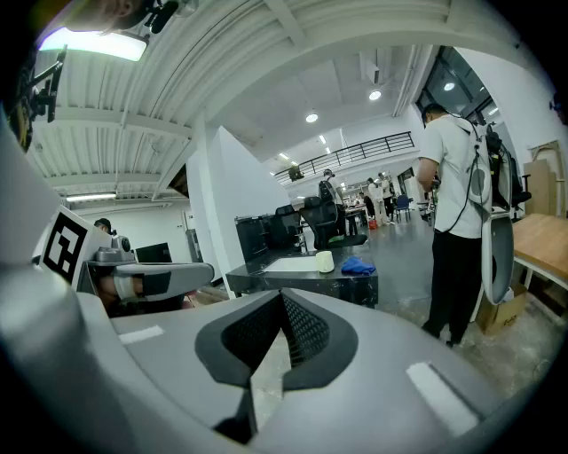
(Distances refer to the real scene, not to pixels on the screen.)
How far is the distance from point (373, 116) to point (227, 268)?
793.7cm

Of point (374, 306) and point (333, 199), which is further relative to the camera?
point (333, 199)

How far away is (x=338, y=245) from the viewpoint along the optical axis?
145.6cm

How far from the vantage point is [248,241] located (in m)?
1.93

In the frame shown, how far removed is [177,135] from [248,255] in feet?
6.76

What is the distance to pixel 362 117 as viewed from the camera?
15.259ft

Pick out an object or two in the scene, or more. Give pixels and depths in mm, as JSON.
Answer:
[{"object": "mug", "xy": [324, 262], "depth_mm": 641}]

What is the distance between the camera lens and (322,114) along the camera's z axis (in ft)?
15.67

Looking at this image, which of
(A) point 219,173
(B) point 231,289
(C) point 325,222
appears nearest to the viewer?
(B) point 231,289

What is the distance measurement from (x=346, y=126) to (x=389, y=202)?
4319mm

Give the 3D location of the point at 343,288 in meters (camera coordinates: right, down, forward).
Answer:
(0.274, 0.291, 0.555)

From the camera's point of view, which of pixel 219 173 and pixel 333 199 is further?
pixel 333 199

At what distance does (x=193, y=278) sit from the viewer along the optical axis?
125 mm

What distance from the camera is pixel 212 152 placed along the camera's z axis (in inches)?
56.20

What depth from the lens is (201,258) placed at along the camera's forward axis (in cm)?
211.5

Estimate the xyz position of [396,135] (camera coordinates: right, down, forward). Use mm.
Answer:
(4886, -3923, 4114)

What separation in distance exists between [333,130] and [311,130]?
3.698 ft

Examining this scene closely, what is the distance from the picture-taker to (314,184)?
253.53 inches
